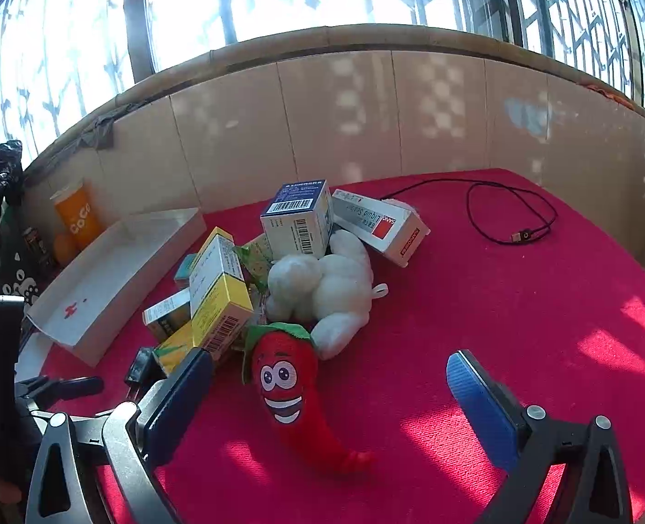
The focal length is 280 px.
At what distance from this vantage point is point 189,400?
0.084 metres

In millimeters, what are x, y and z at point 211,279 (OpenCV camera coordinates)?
(-88, 13, 211)

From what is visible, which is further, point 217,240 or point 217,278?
point 217,240

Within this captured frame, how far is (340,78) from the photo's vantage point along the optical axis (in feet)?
1.339

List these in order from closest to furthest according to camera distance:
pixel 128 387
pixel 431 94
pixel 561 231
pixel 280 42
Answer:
pixel 128 387 < pixel 561 231 < pixel 280 42 < pixel 431 94

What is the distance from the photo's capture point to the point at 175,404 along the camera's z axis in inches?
2.97

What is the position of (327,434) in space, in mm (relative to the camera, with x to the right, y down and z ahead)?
(3, 101, 144)

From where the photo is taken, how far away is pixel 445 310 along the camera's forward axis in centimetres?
23.4

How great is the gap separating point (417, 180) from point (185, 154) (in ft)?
1.419

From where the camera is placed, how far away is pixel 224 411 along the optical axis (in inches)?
7.39

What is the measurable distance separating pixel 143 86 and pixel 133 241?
31.4 centimetres

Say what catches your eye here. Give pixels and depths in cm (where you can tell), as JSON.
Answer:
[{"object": "black cable", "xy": [512, 215]}, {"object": "white plush", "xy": [325, 283], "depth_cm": 22.6}, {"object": "chili plush", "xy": [292, 389], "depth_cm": 16.1}]

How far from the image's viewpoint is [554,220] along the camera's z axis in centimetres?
31.5

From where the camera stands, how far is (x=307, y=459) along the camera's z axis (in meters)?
0.139

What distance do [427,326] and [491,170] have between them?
1.513 feet

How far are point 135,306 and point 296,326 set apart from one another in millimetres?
251

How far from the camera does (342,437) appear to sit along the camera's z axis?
0.160 m

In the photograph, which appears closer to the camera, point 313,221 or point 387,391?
point 387,391
